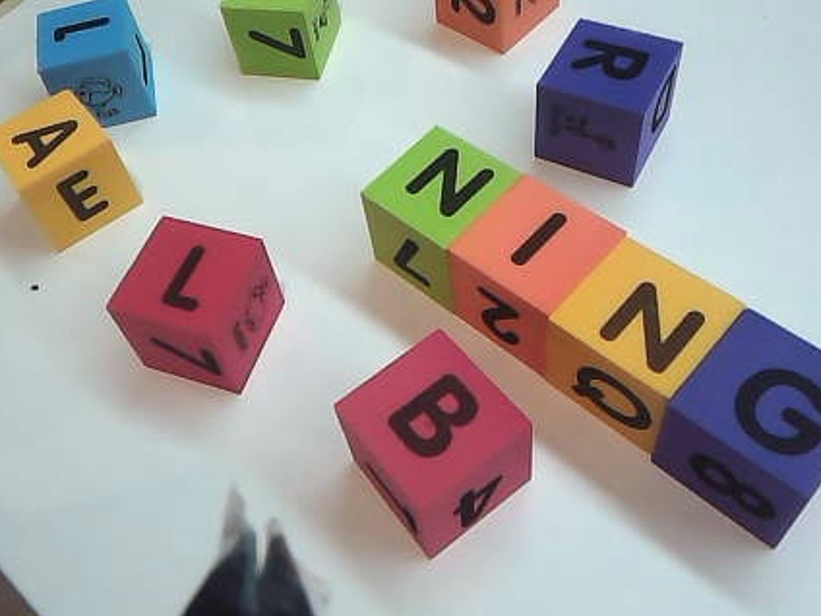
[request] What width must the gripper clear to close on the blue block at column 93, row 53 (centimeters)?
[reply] roughly 6.5 cm
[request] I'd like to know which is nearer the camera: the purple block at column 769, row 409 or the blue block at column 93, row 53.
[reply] The purple block is nearer the lens.
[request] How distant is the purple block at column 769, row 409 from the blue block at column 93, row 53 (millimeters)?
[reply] Somewhere around 359 mm.
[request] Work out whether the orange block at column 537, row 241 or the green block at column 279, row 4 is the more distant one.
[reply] It would be the green block.
